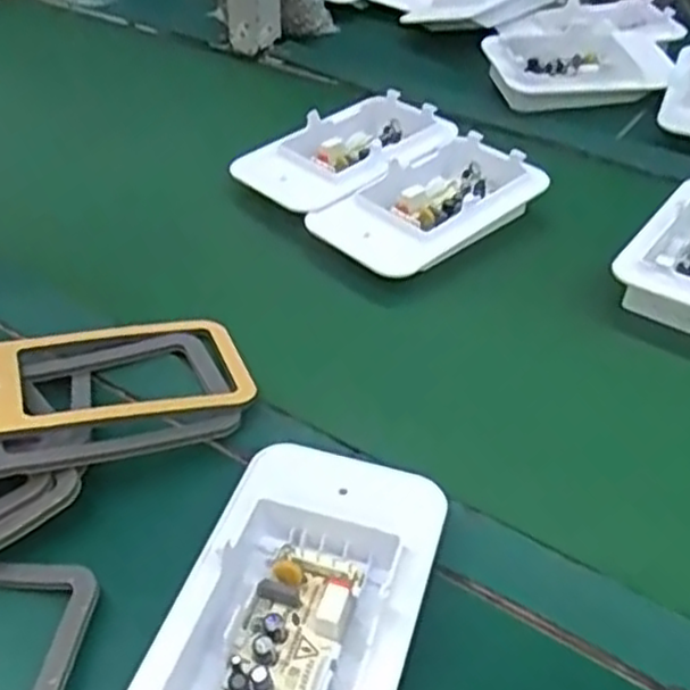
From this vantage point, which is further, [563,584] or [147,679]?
[563,584]

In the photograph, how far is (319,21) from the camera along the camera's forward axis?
3.150 feet

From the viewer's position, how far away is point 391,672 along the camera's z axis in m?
0.334

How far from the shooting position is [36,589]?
38.7 cm

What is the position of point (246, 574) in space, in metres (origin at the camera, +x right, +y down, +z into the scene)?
(-0.049, 0.113, 0.399)

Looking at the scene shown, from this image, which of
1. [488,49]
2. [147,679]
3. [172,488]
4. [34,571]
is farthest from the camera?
[488,49]

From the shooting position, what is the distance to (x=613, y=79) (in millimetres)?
817

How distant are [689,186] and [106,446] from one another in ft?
1.583

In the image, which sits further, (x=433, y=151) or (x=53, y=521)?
(x=433, y=151)

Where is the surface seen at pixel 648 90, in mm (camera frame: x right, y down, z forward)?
(286, -240, 821)

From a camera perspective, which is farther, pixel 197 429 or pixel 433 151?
pixel 433 151

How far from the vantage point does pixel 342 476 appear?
1.373ft

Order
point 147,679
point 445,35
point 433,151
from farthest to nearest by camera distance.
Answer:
point 445,35, point 433,151, point 147,679

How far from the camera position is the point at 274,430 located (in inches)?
18.65

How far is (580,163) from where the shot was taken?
0.735 metres

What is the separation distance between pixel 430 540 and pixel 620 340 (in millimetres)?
268

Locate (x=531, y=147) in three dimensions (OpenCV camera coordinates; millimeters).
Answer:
(161, -171, 741)

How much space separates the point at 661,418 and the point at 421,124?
31.8cm

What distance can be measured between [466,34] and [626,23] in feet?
0.556

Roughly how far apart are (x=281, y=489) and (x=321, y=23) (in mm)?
707

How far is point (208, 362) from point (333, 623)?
0.232m

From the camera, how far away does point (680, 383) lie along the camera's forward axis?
1.876 feet

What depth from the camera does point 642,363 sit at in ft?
1.919
